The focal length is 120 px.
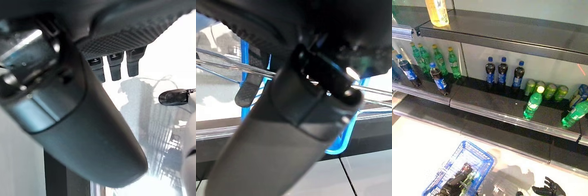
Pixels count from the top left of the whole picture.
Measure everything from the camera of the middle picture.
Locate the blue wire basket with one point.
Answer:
(339, 143)

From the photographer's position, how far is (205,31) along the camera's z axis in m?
0.482

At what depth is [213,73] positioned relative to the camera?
0.550 m

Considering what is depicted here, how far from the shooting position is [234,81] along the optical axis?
22.52 inches

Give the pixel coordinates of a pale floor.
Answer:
(201, 93)

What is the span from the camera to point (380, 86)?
2.162ft
